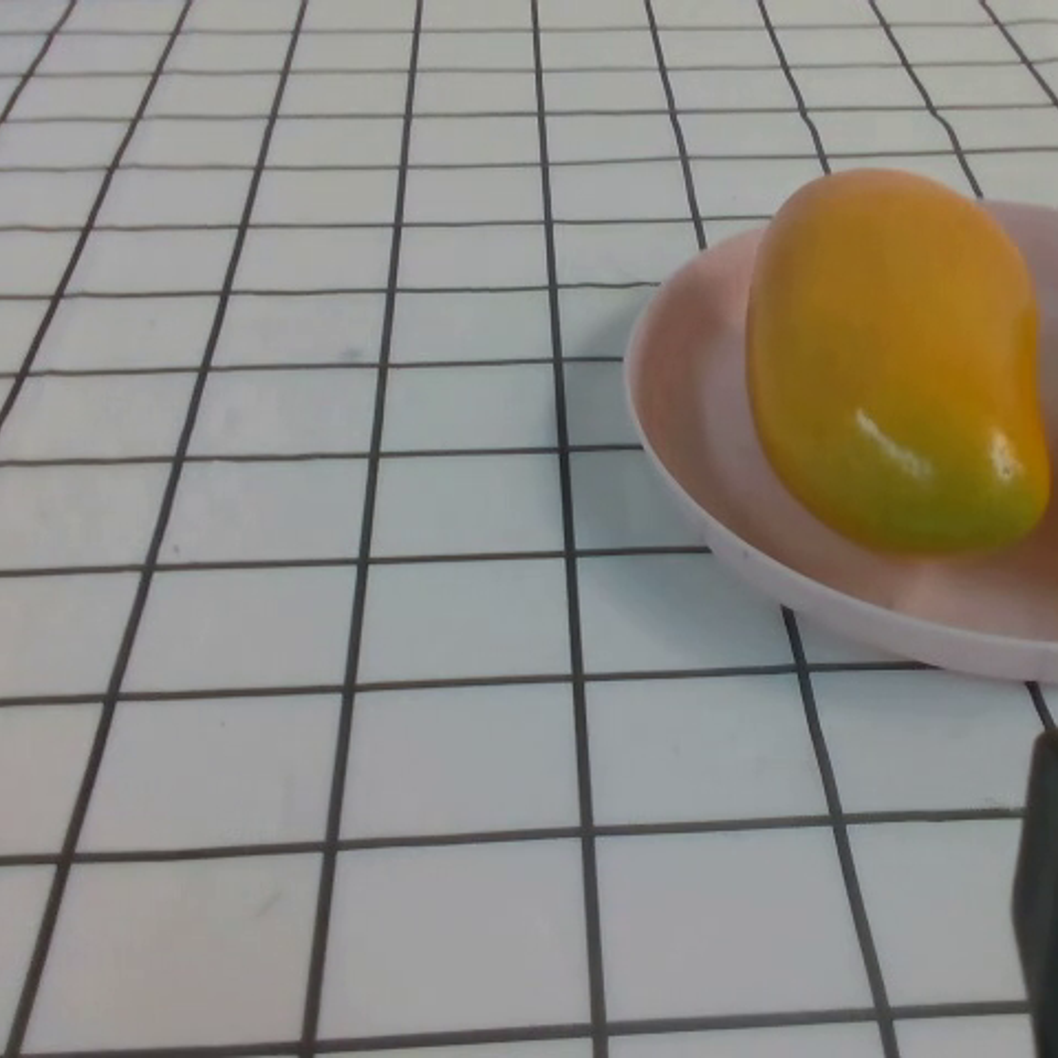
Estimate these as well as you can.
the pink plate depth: 0.301 m
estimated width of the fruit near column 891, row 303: 0.063 m
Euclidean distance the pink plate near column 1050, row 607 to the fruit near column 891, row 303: 0.077 m
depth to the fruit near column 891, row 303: 0.290 m
